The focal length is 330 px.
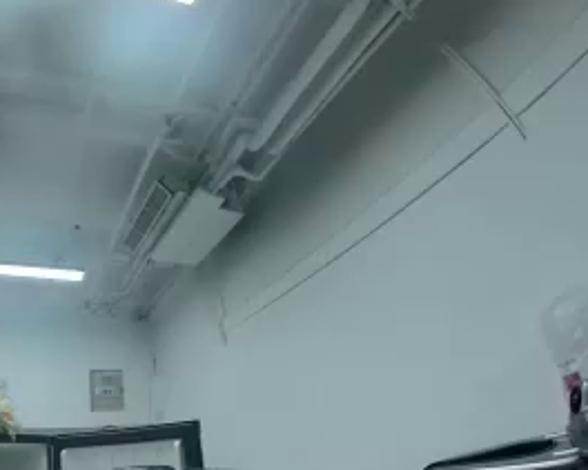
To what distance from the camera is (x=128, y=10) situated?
6.052ft

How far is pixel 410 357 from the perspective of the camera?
1872 mm

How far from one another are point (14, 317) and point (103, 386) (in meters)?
1.619

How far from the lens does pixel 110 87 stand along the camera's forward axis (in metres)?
2.122

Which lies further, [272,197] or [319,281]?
[272,197]

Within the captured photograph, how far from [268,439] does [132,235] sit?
2.201 metres

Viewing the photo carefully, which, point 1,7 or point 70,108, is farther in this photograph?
point 70,108

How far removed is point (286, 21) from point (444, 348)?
1970 mm

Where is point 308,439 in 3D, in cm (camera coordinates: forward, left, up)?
(220.3, -19.4, -141.4)

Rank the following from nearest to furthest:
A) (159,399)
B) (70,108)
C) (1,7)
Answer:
(1,7) < (70,108) < (159,399)

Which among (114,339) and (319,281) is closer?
(319,281)

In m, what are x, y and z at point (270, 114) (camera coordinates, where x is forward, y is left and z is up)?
(2.161, 0.116, 0.747)

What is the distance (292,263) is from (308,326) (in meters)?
0.508

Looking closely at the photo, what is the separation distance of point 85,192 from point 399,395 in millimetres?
3080

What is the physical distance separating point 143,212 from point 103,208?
0.786 m

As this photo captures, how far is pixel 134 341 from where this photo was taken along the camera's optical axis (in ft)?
14.577

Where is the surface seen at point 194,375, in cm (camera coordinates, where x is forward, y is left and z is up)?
(352.1, 105.1, -160.2)

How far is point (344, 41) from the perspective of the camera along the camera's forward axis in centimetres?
191.7

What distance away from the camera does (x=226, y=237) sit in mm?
3527

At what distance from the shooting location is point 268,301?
2.842m

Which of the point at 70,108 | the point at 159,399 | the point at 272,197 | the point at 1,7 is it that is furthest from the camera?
the point at 159,399

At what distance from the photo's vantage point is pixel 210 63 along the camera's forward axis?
7.562 ft

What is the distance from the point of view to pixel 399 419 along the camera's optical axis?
5.913 feet
